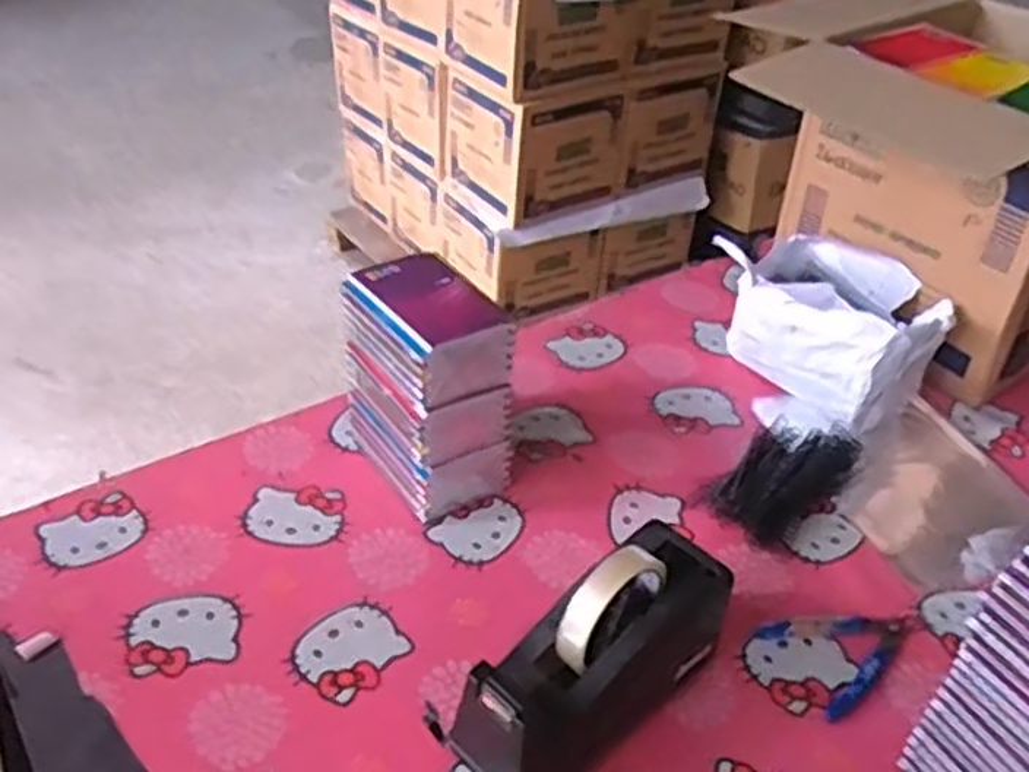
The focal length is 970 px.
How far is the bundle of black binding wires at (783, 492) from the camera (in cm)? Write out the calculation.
Edges: (844, 431), (747, 536)
Actual size parallel to the image plane ≈ 12.5 cm
Size in the image = √((844 - 747)² + (536 - 431)²) = 143 px
Distance = focal length · actual size / size in the image = 970 · 12.5 / 143 = 84.8 cm
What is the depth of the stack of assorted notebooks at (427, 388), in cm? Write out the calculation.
Edges: (417, 253), (434, 522)
Actual size parallel to the image plane ≈ 22.9 cm
Size in the image = √((434 - 417)² + (522 - 253)²) = 270 px
Distance = focal length · actual size / size in the image = 970 · 22.9 / 270 = 82.3 cm
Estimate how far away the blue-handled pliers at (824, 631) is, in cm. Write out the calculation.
Edges: (752, 637), (905, 637)
Actual size parallel to the image plane ≈ 11.4 cm
Size in the image = 905 - 752 = 153 px
Distance = focal length · actual size / size in the image = 970 · 11.4 / 153 = 72.3 cm
